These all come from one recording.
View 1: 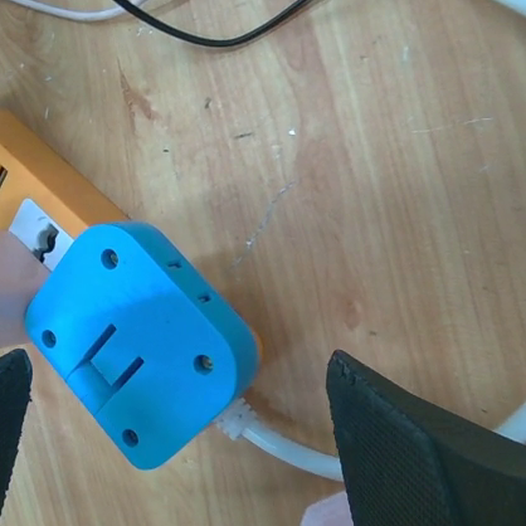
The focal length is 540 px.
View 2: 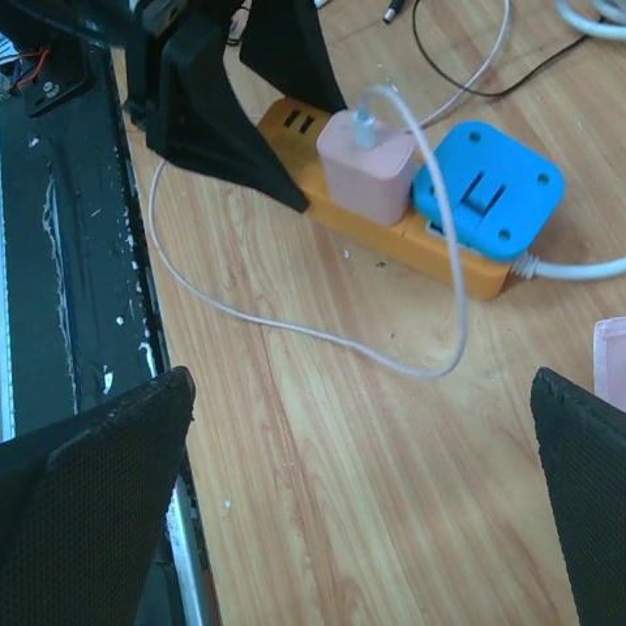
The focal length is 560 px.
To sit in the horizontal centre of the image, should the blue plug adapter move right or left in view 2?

left

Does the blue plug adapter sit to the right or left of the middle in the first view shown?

left

